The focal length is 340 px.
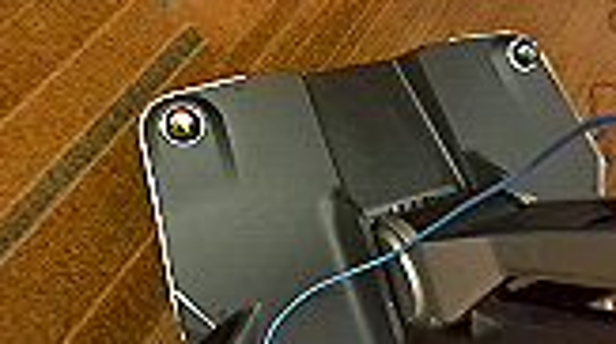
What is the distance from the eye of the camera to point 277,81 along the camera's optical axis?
1.572 feet

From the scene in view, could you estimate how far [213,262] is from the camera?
39.5 cm

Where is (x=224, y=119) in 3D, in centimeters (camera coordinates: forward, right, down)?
(45.2, -10.9, -7.0)

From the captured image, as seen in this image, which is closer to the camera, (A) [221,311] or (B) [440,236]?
(B) [440,236]

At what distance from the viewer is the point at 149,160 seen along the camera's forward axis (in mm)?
417

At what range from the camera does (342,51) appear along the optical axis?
0.819 metres

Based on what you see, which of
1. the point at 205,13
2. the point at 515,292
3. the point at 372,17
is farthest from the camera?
the point at 372,17

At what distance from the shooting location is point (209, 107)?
452mm

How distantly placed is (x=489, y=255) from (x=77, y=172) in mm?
721

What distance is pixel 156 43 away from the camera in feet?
2.438

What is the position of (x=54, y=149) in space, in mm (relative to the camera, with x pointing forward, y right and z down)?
(668, -492, -44)

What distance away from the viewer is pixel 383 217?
39.1 cm

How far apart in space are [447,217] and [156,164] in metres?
0.336

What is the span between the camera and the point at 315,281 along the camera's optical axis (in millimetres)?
400

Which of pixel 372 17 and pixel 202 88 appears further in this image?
pixel 372 17

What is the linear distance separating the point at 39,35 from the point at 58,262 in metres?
0.456

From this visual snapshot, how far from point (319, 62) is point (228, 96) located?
402mm
